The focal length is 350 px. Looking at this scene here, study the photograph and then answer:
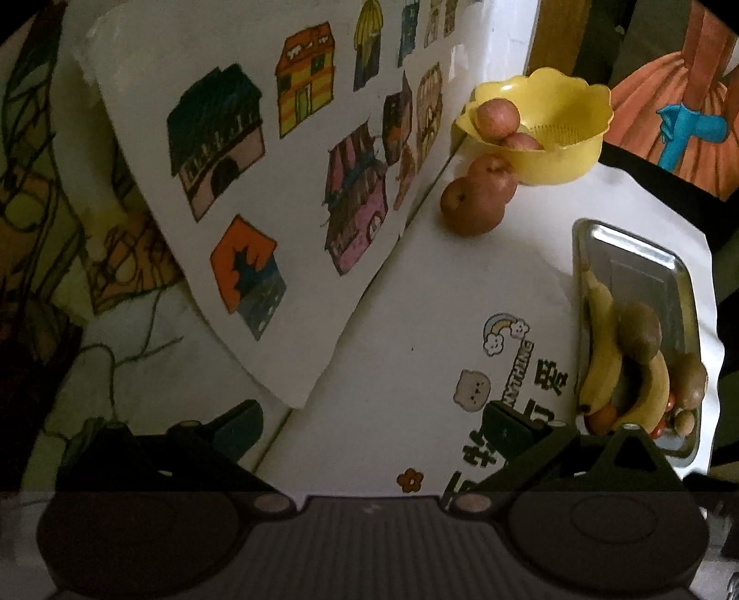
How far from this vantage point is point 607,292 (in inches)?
11.94

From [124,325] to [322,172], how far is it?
130 mm

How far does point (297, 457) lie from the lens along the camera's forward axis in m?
0.27

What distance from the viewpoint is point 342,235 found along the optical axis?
0.24 metres

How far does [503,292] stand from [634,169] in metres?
0.78

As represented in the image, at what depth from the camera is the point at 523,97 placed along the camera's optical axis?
0.43m

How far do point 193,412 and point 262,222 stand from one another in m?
0.10

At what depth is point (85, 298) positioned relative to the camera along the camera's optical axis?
8.1 centimetres

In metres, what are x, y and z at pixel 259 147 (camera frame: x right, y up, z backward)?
(-0.045, 0.064, -0.128)

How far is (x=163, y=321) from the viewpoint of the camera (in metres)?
0.12

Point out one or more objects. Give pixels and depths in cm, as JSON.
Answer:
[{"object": "yellow bowl", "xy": [555, 138], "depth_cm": 43.7}, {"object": "steel tray", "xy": [648, 259], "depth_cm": 37.1}]

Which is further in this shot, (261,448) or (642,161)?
(642,161)

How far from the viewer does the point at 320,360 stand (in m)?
0.26

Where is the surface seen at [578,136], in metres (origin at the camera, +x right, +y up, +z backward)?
(0.311, 0.251, -0.404)

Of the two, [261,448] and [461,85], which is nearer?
[261,448]

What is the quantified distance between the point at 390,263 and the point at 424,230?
0.212 ft

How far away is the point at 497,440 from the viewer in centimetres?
11.7

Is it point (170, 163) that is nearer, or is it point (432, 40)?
point (170, 163)
